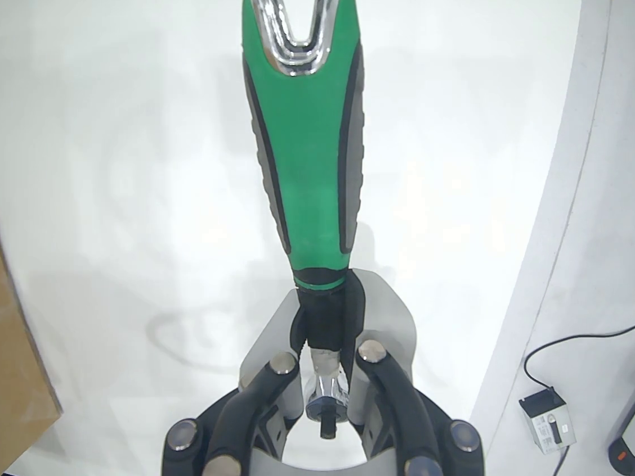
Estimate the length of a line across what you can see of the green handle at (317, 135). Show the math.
True size ≈ 2.6 cm
Edges: (256, 136), (361, 135)
Size in the image = √((361 - 256)² + (136 - 135)²) = 105 px
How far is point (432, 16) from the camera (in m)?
0.116
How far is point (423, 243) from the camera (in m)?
0.159
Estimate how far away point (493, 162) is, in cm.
14.0
